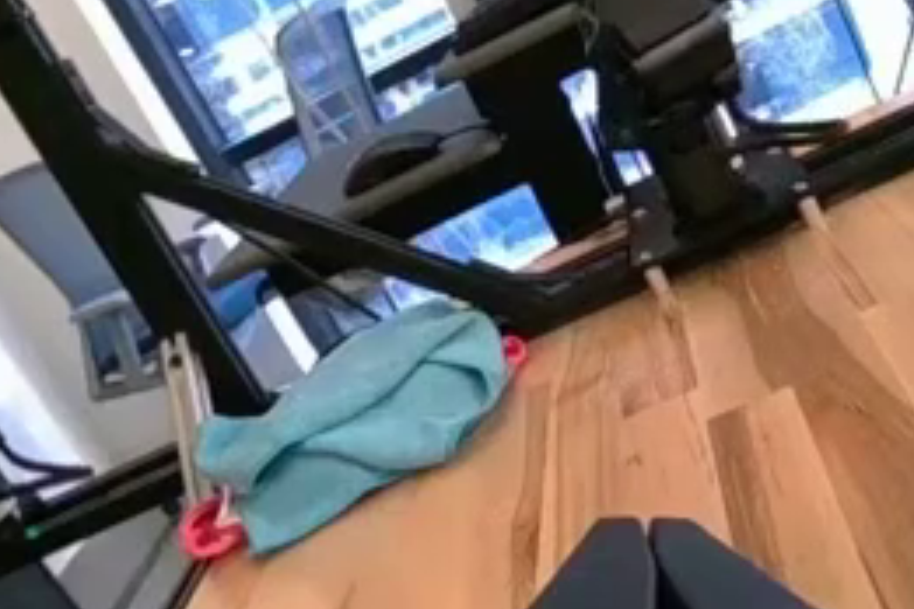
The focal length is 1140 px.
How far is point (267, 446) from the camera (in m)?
0.684
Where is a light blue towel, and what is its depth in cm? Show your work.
Pixel: (376, 418)
Opposite edges: (231, 487), (498, 346)
Span in the image = √((498 − 231)² + (487 − 346)²) = 302 px
True span ≈ 18.1 cm
Depth = focal length × true span ÷ span in the image = 1140 × 18.1 ÷ 302 = 68.3 cm
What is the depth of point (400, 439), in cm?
66.4
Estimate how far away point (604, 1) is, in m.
0.703
